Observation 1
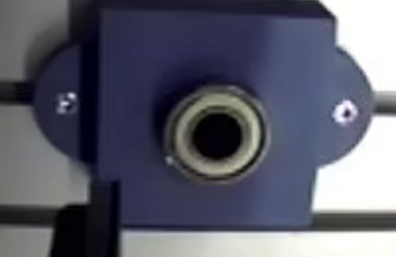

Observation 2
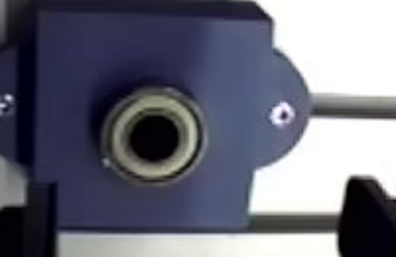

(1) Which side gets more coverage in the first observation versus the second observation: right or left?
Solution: left
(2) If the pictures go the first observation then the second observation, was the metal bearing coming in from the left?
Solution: no
